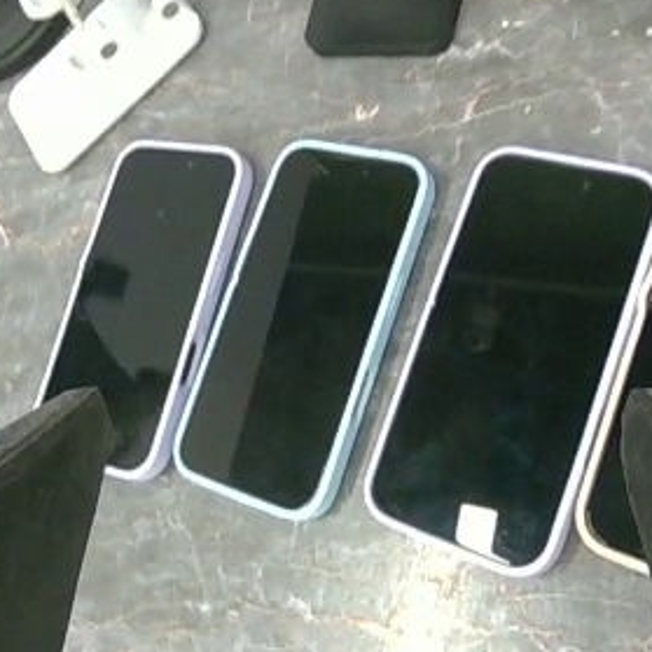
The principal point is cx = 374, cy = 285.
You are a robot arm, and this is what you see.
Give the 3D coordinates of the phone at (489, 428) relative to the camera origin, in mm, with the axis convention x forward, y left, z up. (325, -41, -51)
